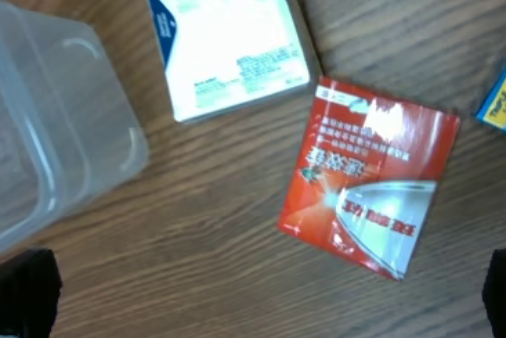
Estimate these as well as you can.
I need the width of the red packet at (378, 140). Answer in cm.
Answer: about 6.8 centimeters
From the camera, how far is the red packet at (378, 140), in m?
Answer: about 0.222 meters
